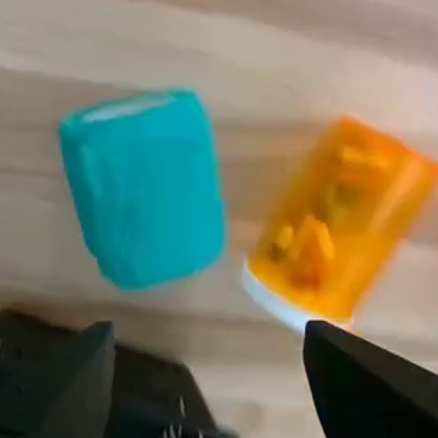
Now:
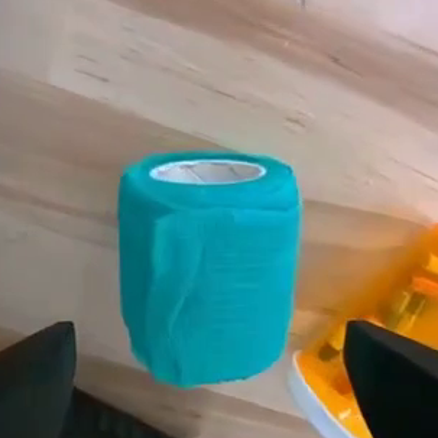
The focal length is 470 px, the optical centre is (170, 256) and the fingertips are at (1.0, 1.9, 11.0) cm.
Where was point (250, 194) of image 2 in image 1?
[159, 114]
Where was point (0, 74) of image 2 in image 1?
out of view
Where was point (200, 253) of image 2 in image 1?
[123, 168]
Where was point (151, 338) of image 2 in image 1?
[107, 253]
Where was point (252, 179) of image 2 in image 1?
[162, 107]
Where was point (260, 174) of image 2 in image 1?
[171, 101]
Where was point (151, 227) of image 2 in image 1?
[82, 158]
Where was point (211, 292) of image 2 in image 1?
[144, 202]
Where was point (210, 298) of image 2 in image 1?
[144, 207]
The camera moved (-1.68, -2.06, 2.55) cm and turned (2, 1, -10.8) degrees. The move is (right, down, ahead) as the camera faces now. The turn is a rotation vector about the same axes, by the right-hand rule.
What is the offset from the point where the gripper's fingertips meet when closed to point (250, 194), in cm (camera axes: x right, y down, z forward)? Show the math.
Same point in image 1: (159, 114)
Lens distortion: small
Corrected for the turn = (159, 114) rotated by (-2, -1, 10.8) degrees = (176, 131)
Shift in x = 176 - 250 = -74 px
Pixels from centre = 176 - 170 = 6 px
Depth = (focal length * move right - pixels from centre * move ahead) / shift = (470 * (-1.68) - 6 * 2.55) / (-74) = (-789.6 - 15.3) / (-74) = -804.9 / (-74) = 10.9 cm
Right of the camera = (x - centre x) * depth / focal length = (250 - 170) * 10.9 / 470 = 1.9 cm
Down from the camera = (y - centre y) * depth / focal length = (194 - 256) * 10.9 / 470 = -1.4 cm
From the fingertips = (right, down, depth) - fingertips = (1.9, -1.4, 10.9) - (1.0, 1.9, 11.0) = (0.9, -3.3, -0.1) cm
Would the fingertips close on that exact spot? no
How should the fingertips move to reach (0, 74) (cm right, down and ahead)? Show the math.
Same point in image 1: out of view, so can't triangulate
Depth ≈ 13.8 cm
Right of the camera = (x - centre x) * depth / focal length = (0 - 170) * 13.8 / 470 = -5.0 cm
Down from the camera = (y - centre y) * depth / focal length = (74 - 256) * 13.8 / 470 = -5.3 cm
From the fingertips = (right, down, depth) - fingertips = (-5.0, -5.3, 13.8) - (1.0, 1.9, 11.0) = (-6.0, -7.2, 2.8) cm
Would the fingertips close on that exact spot? no
